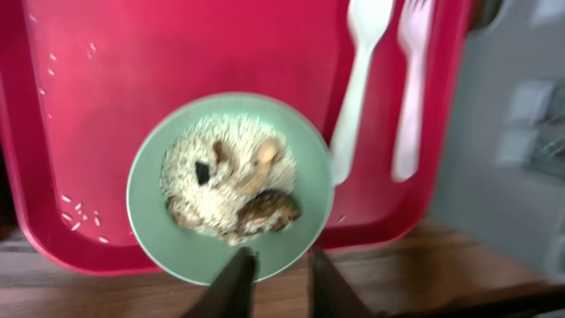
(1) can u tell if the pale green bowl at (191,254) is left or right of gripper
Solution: Left.
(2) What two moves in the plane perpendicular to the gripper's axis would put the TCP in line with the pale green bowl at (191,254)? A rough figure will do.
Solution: Left by 6 cm and down by 7 cm.
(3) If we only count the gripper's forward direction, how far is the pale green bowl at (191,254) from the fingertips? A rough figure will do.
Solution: 7 cm.
